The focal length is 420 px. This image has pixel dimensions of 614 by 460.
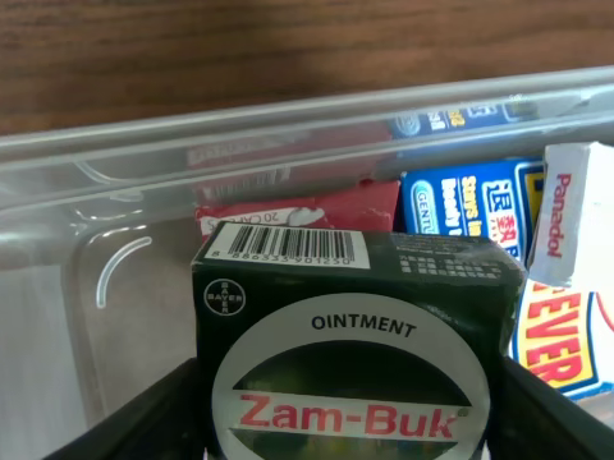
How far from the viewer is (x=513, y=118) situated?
0.18 metres

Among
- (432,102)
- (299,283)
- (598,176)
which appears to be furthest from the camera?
(432,102)

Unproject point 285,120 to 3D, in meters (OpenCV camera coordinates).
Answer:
(-0.008, -0.045, 0.174)

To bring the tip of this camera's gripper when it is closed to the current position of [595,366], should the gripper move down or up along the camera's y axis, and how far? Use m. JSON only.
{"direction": "down", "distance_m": 0.023}

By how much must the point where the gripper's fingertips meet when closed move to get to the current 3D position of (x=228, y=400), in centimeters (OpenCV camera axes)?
(-2.2, -0.1, -1.3)

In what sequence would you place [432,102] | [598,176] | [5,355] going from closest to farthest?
[598,176], [5,355], [432,102]

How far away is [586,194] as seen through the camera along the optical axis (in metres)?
0.13

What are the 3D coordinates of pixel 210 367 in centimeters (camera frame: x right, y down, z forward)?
(-1.8, 2.6, 8.1)

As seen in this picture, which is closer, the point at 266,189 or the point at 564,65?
the point at 266,189

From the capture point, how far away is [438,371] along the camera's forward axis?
78mm

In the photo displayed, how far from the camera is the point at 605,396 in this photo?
169 mm

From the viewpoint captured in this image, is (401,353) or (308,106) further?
(308,106)

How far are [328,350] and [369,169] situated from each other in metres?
0.10

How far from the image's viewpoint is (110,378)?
162 mm

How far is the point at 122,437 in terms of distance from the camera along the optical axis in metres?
0.06

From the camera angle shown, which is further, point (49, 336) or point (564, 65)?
point (564, 65)

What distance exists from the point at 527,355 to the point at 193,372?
13.2 cm

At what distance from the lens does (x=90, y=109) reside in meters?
0.16

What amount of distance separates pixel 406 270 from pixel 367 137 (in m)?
0.11

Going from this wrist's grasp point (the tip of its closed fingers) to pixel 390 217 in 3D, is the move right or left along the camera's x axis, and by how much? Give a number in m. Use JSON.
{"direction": "right", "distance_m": 0.023}

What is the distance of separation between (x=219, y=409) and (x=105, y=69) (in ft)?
0.46

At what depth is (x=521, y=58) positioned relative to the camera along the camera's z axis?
193mm

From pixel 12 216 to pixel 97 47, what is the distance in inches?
2.78

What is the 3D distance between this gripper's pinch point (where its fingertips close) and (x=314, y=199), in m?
0.07

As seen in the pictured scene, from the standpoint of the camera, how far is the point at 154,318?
165 mm

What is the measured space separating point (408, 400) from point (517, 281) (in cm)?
3.1

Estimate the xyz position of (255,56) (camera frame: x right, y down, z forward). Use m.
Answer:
(-0.021, -0.071, 0.173)
